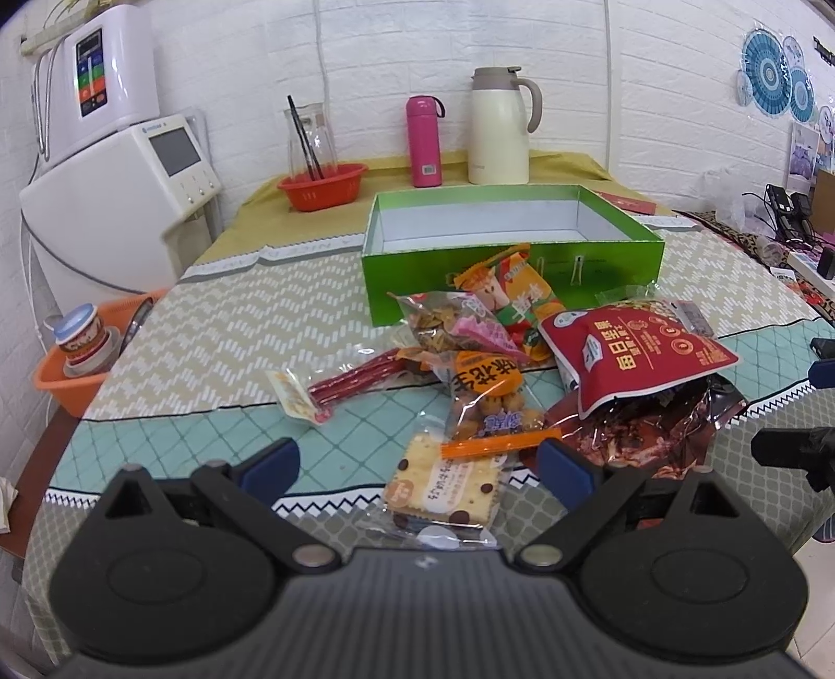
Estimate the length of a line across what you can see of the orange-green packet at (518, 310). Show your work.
True size ≈ 8.8 cm
Edges: (488, 259), (546, 359)
Size in pixels = √((546 − 488)² + (359 − 259)²) = 116 px
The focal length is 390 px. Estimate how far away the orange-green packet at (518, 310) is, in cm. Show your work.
Depth = focal length × true size / size in pixels = 390 × 8.8 / 116 = 29.6 cm
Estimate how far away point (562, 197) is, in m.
0.482
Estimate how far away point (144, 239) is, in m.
0.584
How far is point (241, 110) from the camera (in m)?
0.675
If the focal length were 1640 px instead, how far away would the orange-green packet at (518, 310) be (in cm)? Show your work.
Depth = focal length × true size / size in pixels = 1640 × 8.8 / 116 = 124.4 cm
